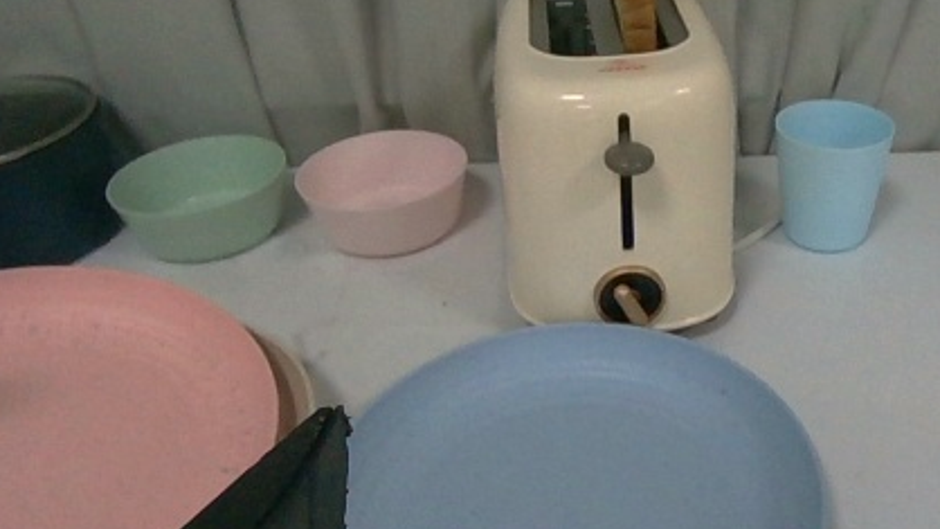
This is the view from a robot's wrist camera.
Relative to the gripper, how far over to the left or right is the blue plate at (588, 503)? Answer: Left by 17 mm.
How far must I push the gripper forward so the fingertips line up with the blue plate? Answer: 216 mm.
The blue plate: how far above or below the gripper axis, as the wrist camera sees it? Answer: Down by 256 mm.
